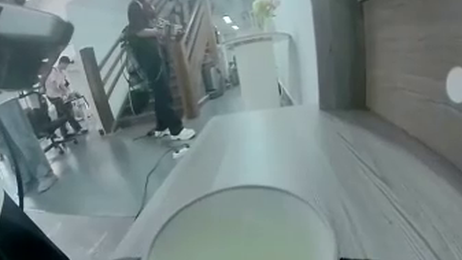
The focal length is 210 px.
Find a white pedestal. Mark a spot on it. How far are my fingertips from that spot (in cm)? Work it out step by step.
Where the fingertips would meet: at (229, 256), depth ≈ 10.7 cm
White pedestal: at (255, 58), depth ≈ 139.2 cm
Ahead = object depth − fingertip depth = 139.2 − 10.7 = 128.5 cm
Right of the fingertips ≈ 10.5 cm
Down from the fingertips ≈ -78.8 cm
Straight-line distance = √(ahead² + right² + down²) = √(128.5² + 10.5² + (-78.8)²) = 151.1 cm
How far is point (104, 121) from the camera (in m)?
3.033
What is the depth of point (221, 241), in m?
0.095
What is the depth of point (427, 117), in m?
0.282
